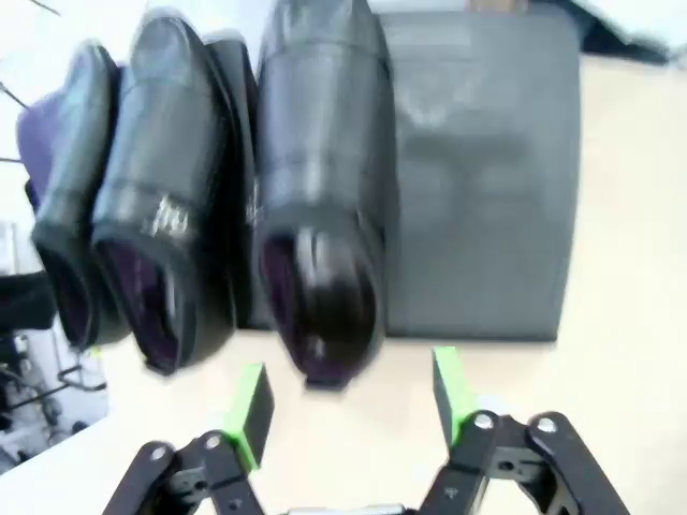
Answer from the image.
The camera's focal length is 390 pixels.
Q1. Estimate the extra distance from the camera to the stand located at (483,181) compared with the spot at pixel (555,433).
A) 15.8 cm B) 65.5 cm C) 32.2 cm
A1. A

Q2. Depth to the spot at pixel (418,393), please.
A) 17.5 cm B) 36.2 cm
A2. B

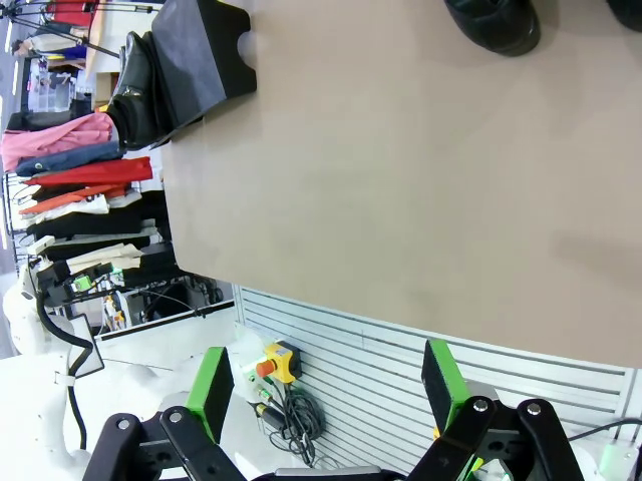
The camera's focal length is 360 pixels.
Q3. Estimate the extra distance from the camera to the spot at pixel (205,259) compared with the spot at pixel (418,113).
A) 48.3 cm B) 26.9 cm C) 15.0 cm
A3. A

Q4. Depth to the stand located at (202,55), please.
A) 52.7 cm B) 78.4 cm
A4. A

